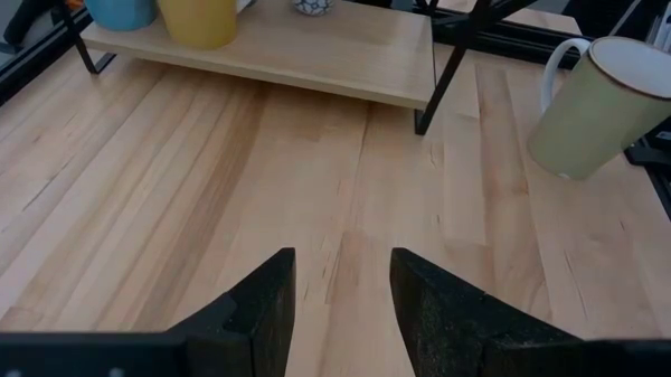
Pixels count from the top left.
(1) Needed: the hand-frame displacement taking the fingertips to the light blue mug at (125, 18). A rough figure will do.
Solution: Left by 9 inches; up by 5 inches; forward by 14 inches.
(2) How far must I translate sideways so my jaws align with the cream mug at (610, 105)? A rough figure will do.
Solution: Right by 10 inches.
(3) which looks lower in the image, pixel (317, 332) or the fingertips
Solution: Pixel (317, 332).
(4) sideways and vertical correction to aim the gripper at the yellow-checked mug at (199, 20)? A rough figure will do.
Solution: Left by 5 inches; up by 4 inches.
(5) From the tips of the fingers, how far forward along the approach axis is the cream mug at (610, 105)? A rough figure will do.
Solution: 10 inches.
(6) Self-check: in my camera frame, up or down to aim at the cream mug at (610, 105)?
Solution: Up.
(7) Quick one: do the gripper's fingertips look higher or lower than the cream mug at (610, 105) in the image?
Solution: Lower.
